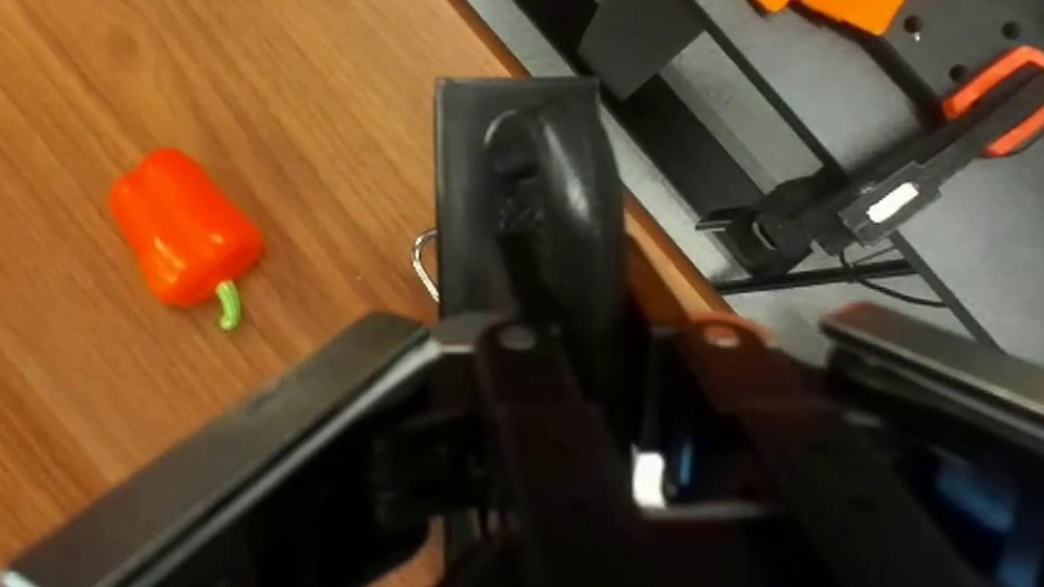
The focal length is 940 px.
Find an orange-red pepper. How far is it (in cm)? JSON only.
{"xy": [193, 236], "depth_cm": 36.5}
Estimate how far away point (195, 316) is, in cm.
40.5
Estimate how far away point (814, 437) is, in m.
0.099
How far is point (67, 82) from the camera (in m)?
0.414
